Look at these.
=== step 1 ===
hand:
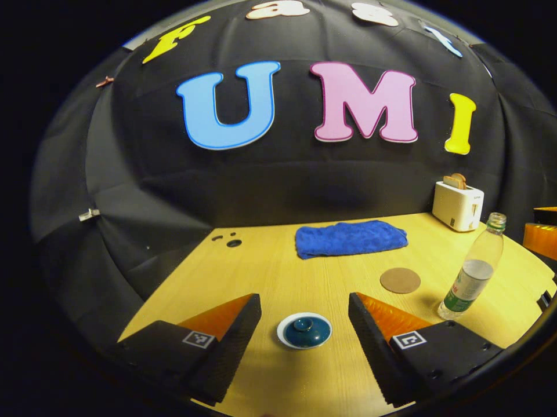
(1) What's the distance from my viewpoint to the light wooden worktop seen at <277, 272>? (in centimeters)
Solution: I'd estimate 44.0 centimeters.
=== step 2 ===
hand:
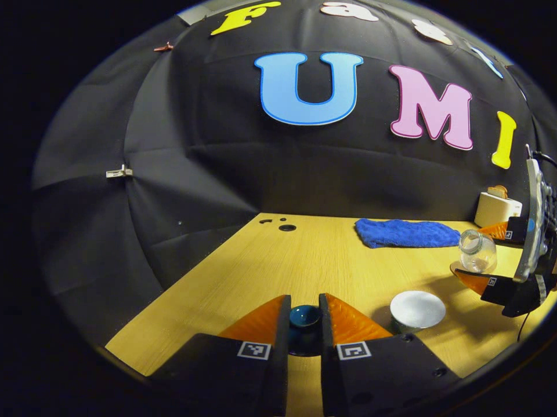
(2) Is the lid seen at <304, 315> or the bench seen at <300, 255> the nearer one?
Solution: The lid.
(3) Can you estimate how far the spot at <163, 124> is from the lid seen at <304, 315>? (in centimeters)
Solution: About 73.5 centimeters, straight-line.
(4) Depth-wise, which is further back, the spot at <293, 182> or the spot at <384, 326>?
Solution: Probably the spot at <293, 182>.
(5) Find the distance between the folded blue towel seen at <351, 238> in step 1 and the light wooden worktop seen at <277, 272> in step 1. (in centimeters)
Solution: Just about 24.4 centimeters.
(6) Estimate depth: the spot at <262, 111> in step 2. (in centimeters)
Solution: Looks like 49.8 centimeters.
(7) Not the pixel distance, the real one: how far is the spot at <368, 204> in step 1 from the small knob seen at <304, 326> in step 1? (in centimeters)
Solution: Looks like 54.1 centimeters.
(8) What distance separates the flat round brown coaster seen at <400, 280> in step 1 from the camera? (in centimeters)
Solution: The flat round brown coaster seen at <400, 280> in step 1 sits about 31.4 centimeters away.
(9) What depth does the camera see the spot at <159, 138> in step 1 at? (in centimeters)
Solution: Its depth is about 51.3 centimeters.
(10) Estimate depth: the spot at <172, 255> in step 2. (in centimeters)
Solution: The depth is 58.1 centimeters.
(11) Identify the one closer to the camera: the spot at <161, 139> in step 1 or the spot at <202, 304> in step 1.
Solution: The closer one is the spot at <202, 304> in step 1.
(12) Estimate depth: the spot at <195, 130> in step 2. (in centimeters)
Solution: Around 56.0 centimeters.
